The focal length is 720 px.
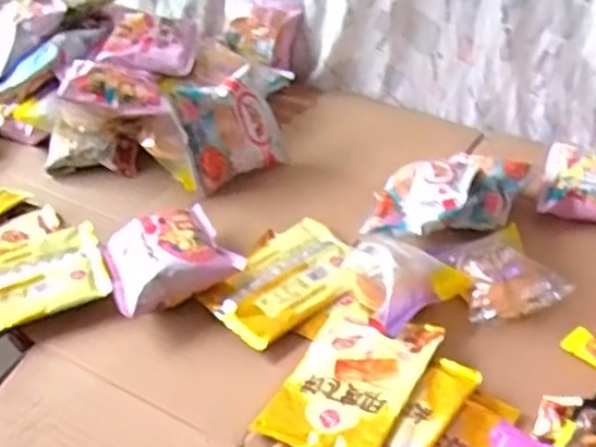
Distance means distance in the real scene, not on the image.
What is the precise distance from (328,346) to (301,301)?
0.061 metres

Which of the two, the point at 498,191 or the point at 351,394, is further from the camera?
the point at 498,191

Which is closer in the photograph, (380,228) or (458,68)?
(380,228)

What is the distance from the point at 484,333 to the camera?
2.118ft

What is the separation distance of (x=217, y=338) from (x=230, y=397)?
0.068 m

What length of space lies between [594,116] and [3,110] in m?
0.700

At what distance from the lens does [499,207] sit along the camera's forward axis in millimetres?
718

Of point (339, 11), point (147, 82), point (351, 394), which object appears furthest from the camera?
point (339, 11)

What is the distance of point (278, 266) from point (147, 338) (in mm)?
139

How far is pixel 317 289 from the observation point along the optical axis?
26.70 inches

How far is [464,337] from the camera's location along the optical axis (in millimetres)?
644

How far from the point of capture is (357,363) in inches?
23.78

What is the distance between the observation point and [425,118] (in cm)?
97.2

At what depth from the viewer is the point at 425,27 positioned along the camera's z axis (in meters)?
0.867

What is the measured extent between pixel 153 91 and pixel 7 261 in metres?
0.242

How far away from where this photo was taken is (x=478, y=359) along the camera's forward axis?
630mm

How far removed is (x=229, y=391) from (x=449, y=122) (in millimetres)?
514

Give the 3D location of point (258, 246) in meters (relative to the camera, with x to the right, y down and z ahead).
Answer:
(-0.040, 0.024, 0.736)

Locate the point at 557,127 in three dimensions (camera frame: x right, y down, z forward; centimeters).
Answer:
(30.6, -11.4, 84.4)

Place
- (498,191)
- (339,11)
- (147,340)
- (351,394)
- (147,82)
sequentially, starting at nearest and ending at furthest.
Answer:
(351,394) → (147,340) → (498,191) → (147,82) → (339,11)

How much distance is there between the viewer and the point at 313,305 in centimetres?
66.5

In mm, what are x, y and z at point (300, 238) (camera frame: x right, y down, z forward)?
(2, 15, 736)

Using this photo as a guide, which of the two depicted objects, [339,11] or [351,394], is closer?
[351,394]
